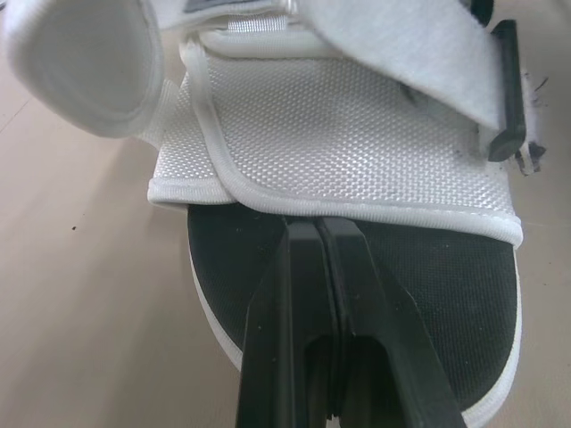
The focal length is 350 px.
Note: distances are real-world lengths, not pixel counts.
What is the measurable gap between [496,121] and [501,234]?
0.03 meters

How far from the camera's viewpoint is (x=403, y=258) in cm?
9.1

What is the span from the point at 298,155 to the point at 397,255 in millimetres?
38

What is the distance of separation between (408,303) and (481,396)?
1.41 inches

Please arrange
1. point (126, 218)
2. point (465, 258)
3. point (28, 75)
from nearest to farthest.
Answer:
point (28, 75)
point (465, 258)
point (126, 218)

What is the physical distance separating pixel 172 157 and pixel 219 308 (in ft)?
0.16

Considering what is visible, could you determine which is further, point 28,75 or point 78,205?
point 78,205

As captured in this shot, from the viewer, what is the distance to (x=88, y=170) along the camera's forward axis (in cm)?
16.6

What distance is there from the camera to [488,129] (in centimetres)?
7.8

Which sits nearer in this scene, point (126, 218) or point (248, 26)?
point (248, 26)

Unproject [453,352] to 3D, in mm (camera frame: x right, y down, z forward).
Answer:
(39, 32, 81)

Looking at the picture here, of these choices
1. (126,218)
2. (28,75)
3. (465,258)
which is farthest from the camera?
(126,218)

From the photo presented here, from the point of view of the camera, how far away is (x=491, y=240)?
0.305ft

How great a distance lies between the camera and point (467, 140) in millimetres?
93

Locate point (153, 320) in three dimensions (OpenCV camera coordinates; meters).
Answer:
(-0.046, 0.036, 0.118)

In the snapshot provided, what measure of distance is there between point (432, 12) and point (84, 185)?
0.512ft

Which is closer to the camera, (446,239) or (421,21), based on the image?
(421,21)

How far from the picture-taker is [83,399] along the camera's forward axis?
0.11 meters

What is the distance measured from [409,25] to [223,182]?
0.06 meters

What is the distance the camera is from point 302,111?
0.10 metres

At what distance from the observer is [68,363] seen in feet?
0.38

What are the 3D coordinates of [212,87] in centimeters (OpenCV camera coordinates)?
(-2.3, -3.9, 10.7)

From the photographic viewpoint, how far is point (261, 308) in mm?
60
